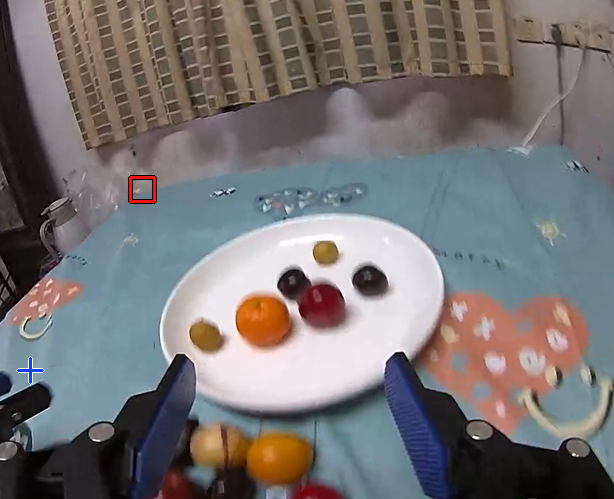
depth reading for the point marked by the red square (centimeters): 133.2
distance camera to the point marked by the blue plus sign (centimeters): 31.9
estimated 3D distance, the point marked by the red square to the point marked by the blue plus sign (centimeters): 113.3
